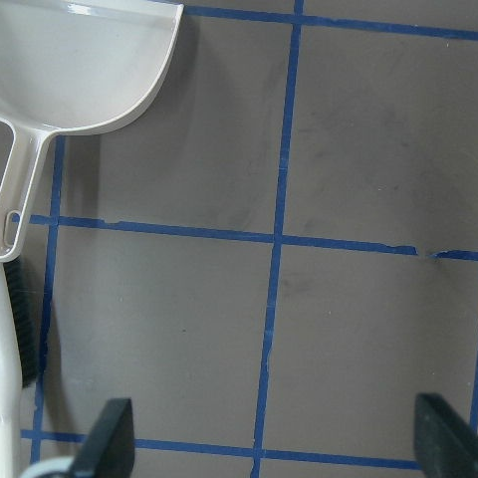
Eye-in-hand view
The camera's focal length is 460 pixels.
[request] How much more forward travel do the fingers need to be level with the dustpan handle @ <23, 169>?
[reply] 30.2 cm
[request] Please give the horizontal and the vertical move that line up the jaws with the dustpan handle @ <23, 169>.
[reply] Left 22.2 cm; up 9.9 cm
